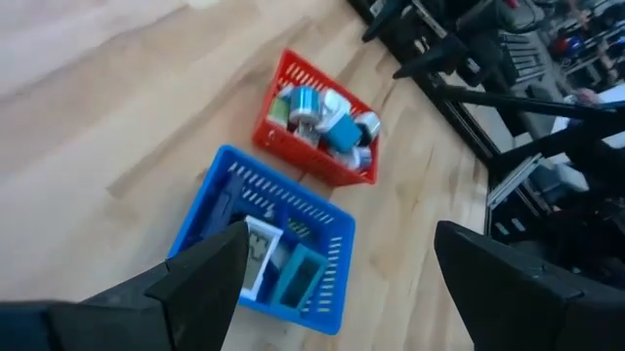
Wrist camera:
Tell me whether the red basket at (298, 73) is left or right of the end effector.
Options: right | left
left
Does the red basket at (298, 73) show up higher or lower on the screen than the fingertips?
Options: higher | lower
higher
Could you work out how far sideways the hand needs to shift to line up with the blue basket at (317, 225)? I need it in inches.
0.3 inches to the left.
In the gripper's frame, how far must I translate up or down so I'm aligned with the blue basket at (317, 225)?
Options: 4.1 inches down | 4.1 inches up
4.1 inches down
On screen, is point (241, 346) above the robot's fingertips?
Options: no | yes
no
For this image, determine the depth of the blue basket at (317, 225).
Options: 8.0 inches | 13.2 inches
13.2 inches
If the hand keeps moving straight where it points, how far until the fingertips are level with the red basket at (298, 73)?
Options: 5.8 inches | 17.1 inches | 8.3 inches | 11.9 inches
11.9 inches
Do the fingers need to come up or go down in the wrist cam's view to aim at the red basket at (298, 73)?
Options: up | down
up
